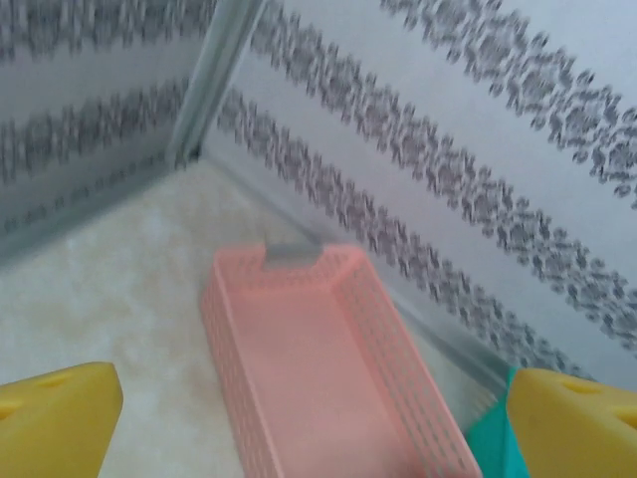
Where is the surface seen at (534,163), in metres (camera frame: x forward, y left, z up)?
(0.451, -0.259, 0.091)

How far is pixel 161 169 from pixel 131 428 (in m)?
0.372

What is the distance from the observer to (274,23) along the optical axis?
49.2 cm

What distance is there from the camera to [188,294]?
438 millimetres

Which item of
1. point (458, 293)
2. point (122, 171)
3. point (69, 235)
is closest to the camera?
point (69, 235)

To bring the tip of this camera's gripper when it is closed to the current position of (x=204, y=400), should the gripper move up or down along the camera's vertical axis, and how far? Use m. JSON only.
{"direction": "down", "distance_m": 0.118}

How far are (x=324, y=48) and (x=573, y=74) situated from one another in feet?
0.900

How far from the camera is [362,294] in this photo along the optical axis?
1.673 ft

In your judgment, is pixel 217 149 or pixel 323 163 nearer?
pixel 323 163

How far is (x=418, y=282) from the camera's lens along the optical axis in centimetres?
59.7

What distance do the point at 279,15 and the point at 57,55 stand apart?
263 mm

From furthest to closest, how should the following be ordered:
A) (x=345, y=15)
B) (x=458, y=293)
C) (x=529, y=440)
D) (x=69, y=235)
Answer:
1. (x=458, y=293)
2. (x=345, y=15)
3. (x=69, y=235)
4. (x=529, y=440)

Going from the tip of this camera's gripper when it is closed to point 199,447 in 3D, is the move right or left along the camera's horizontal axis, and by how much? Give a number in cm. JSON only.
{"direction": "left", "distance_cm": 10.1}

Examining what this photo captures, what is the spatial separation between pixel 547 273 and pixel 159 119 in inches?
21.95

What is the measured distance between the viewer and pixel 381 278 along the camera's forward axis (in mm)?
620

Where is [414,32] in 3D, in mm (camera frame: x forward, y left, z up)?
(434, -115, 235)

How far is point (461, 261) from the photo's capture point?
1.807 feet

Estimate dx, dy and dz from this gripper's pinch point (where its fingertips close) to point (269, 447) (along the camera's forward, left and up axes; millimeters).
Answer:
(212, 34, -127)

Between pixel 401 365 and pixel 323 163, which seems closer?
pixel 401 365

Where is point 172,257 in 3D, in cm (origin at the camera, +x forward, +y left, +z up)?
(46.0, 16.4, -1.8)

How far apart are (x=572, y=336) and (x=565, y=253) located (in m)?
0.134

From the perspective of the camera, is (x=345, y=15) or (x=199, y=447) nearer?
(x=199, y=447)

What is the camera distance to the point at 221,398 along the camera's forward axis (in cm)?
38.4

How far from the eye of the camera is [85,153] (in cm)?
44.7

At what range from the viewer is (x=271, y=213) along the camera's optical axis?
0.593m

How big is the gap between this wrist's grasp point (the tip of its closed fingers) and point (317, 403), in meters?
0.361

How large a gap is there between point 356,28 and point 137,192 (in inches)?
13.20
